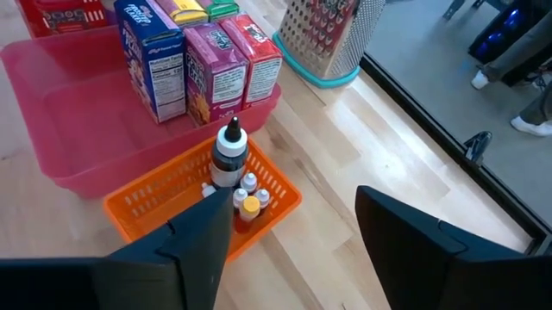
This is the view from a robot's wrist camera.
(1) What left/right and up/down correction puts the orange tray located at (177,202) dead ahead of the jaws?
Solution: 0.119 meters to the left, 0.105 meters down
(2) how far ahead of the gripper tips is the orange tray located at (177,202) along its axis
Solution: about 0.176 meters
